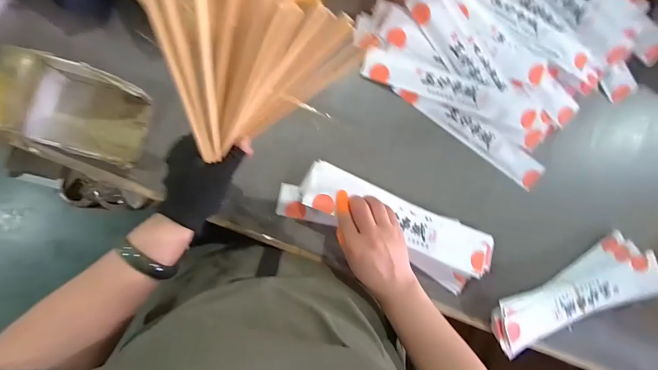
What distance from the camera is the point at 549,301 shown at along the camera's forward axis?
44.7 cm

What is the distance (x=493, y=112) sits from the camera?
0.47m

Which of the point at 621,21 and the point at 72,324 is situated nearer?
the point at 72,324

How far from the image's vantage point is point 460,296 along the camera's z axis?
0.46m

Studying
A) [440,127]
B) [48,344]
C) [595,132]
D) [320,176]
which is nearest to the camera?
[48,344]

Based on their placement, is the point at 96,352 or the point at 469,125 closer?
the point at 96,352

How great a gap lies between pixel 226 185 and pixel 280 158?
4.63 inches

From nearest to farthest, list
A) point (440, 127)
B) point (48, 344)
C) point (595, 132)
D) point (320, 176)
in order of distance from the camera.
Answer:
1. point (48, 344)
2. point (320, 176)
3. point (440, 127)
4. point (595, 132)

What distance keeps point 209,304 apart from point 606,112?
0.71m

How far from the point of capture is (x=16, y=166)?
1.580ft

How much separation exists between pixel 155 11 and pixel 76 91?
30.0 centimetres

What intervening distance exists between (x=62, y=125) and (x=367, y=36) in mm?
438

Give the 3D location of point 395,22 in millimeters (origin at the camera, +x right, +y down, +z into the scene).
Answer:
(100, -245, 459)

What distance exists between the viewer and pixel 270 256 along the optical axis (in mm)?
399

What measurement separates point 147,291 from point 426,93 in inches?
17.77

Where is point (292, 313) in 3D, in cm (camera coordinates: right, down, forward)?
(-3.6, 12.5, 29.5)

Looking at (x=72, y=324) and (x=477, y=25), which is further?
(x=477, y=25)

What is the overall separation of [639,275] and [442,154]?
0.35 metres

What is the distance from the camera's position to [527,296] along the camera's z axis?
0.48m

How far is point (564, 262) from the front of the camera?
1.639 ft

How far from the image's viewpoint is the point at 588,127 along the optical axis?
0.57 meters

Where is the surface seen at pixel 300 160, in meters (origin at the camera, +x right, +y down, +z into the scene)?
(-0.042, -0.036, 0.458)

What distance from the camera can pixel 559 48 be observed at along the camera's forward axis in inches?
19.28
